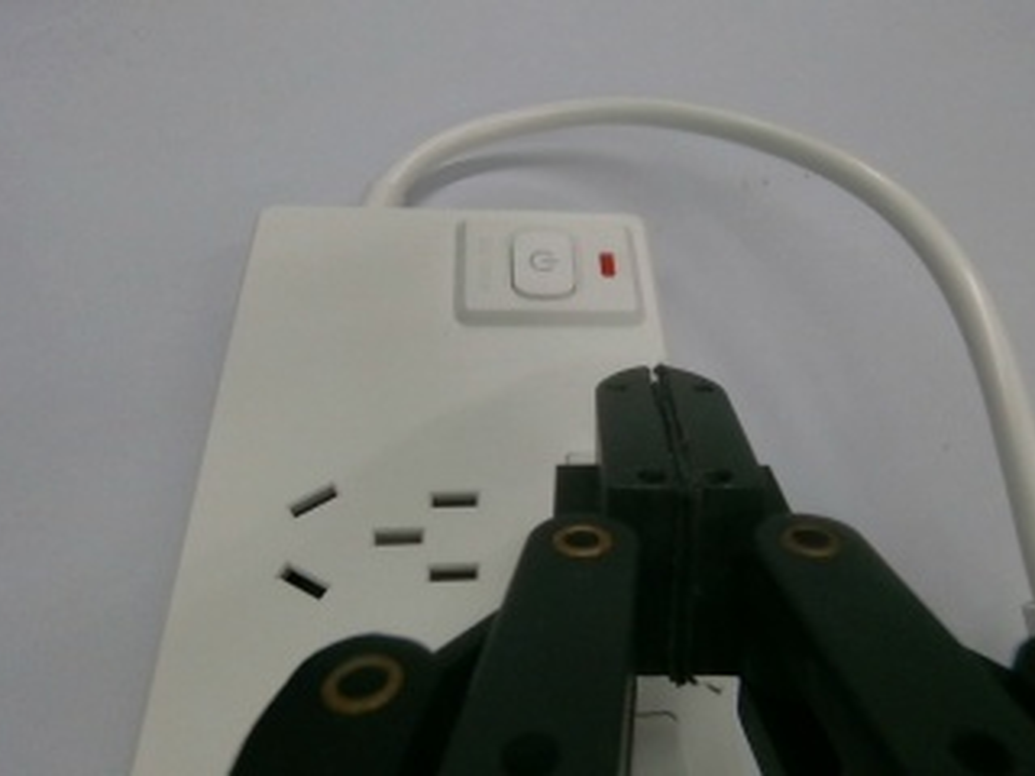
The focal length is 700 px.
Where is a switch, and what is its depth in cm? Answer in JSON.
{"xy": [541, 250], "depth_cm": 14.8}
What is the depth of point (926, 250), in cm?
13.3
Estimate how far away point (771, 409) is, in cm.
16.5
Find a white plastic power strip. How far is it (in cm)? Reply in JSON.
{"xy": [438, 328], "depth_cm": 13.7}
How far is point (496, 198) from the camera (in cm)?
19.3
